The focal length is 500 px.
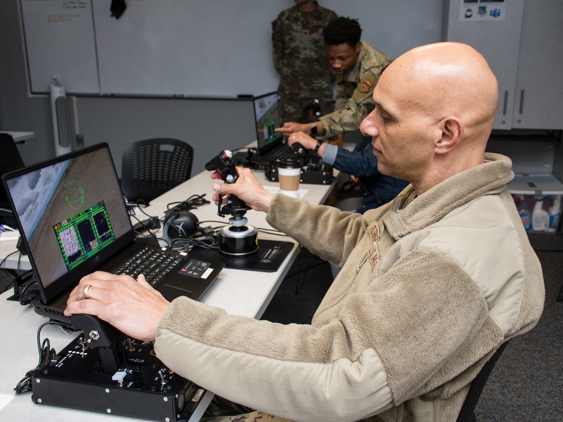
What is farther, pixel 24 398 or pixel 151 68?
pixel 151 68

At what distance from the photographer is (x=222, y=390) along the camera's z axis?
33.2 inches

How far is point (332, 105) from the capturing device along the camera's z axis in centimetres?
437

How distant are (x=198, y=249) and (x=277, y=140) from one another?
5.58 feet

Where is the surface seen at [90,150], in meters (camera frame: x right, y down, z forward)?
(-0.50, -0.16, 1.32)

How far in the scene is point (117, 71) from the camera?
4831mm

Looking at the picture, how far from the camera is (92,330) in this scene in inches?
35.0

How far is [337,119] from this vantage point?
9.79 ft

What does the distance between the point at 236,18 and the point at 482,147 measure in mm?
3884

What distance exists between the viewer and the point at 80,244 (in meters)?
1.25

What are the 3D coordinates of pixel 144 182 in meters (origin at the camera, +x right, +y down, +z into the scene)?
(-0.77, -0.16, 2.83)

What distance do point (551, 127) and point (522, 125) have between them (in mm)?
190

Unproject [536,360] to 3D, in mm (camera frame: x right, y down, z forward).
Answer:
(1165, 682, 2259)

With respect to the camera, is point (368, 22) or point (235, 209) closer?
point (235, 209)

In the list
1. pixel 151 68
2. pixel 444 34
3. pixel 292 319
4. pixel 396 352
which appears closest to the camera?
pixel 396 352

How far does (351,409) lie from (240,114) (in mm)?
4086

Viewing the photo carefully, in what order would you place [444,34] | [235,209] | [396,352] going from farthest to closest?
[444,34]
[235,209]
[396,352]

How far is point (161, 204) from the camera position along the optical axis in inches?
84.5

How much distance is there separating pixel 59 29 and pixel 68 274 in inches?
174

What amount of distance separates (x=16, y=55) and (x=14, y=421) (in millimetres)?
5080

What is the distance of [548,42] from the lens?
11.2 ft

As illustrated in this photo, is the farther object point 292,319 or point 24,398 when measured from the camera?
point 292,319

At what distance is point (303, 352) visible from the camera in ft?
2.66
